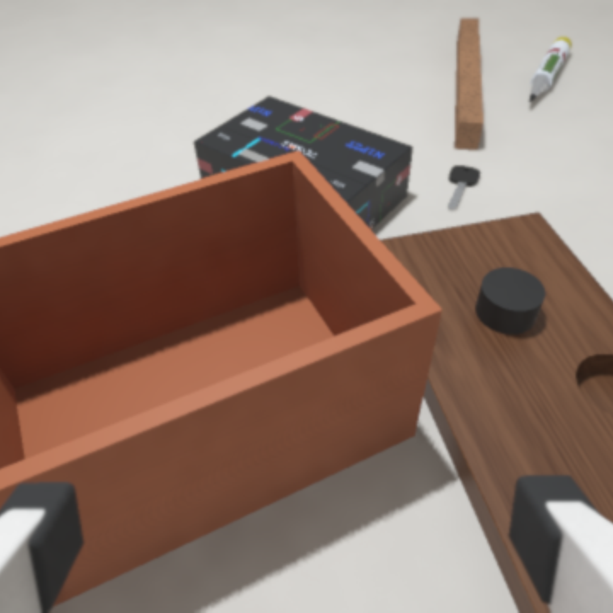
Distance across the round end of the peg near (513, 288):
3 centimeters
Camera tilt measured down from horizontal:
47 deg
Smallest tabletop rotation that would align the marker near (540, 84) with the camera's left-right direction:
61 deg
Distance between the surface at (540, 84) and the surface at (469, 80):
6 centimeters
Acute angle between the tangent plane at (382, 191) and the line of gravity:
0 deg
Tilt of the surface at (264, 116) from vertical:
90 deg
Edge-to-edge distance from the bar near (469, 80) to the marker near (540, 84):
4 centimeters
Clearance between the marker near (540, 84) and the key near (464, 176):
10 centimeters
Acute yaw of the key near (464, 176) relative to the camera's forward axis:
25 deg
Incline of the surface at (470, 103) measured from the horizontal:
0 deg
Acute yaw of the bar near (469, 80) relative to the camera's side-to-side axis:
79 deg
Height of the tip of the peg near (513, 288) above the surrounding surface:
2 centimeters
